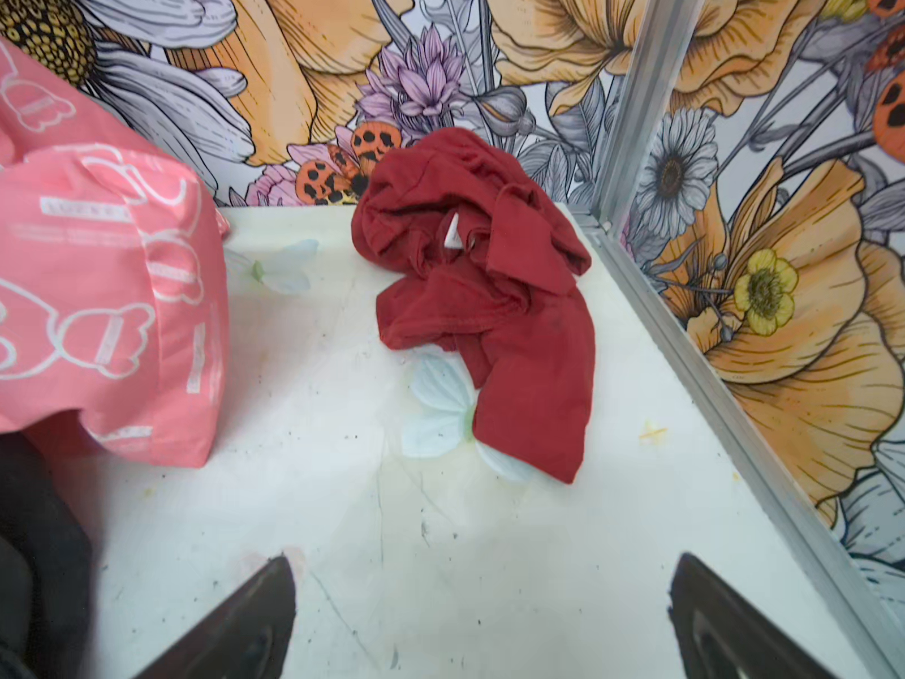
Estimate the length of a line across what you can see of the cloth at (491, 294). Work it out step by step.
Actual size ≈ 21.7 cm
Edge pixels: (374, 173), (591, 397)
Size in the image = √((591 − 374)² + (397 − 173)²) = 312 px
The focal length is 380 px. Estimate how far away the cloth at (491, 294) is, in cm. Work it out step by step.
Depth = focal length × actual size / size in the image = 380 × 21.7 / 312 = 26.4 cm
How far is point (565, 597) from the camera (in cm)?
19.4
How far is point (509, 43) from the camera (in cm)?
38.3
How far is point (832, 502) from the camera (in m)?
0.275
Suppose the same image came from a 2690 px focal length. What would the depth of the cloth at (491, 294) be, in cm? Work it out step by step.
Depth = focal length × actual size / size in the image = 2690 × 21.7 / 312 = 187.1 cm
